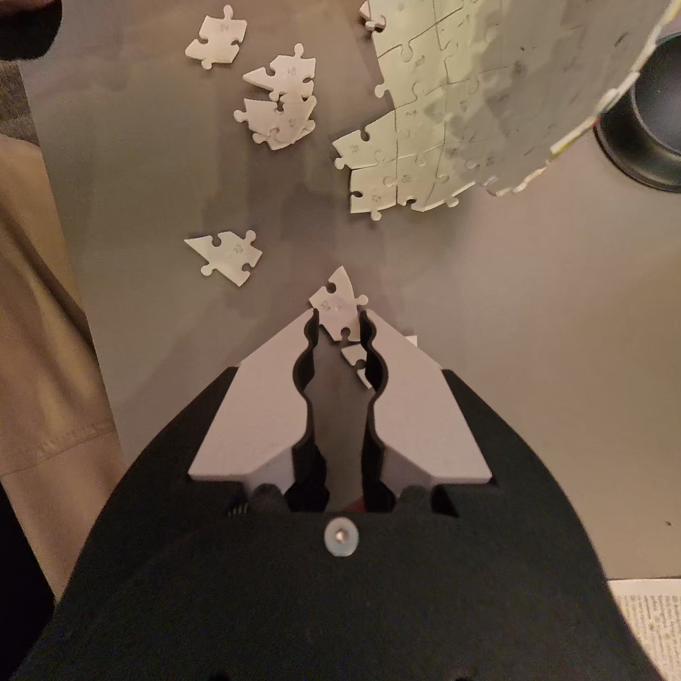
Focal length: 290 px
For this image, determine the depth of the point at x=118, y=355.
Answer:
0.161 metres, roughly.
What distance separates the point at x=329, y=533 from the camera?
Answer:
Estimated at 0.051 metres.
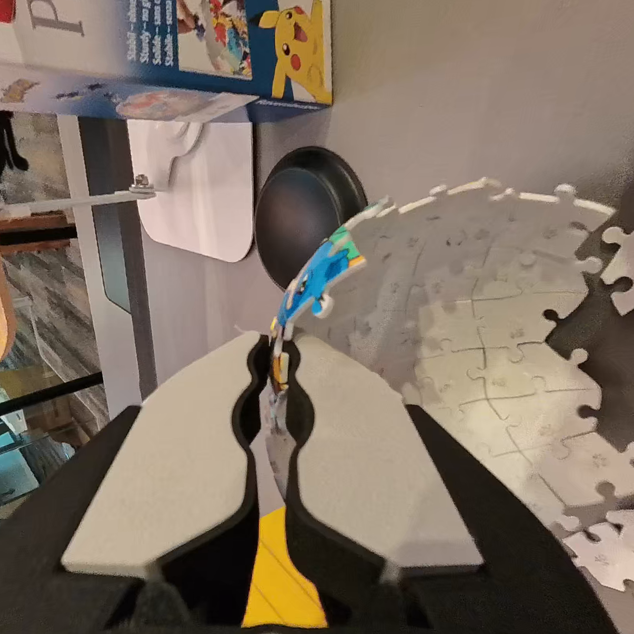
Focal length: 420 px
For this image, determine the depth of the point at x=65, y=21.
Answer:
0.140 metres, roughly.
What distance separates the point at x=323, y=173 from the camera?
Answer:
Estimated at 0.239 metres.
